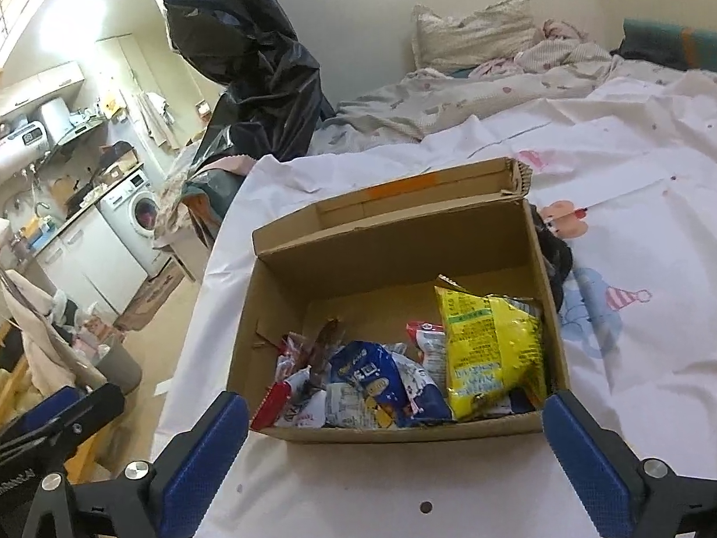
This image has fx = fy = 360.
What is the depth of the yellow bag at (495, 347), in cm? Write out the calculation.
Real size: about 6.6 cm
Edge pixels: (446, 353), (540, 342)
Size in the image = sqrt((540 - 446)^2 + (353 - 342)^2) = 95 px
Distance from the camera = focal length * real size / size in the image = 360 * 6.6 / 95 = 25.0 cm
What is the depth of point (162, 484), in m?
0.06
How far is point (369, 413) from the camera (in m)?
0.30
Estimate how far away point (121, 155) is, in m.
2.19
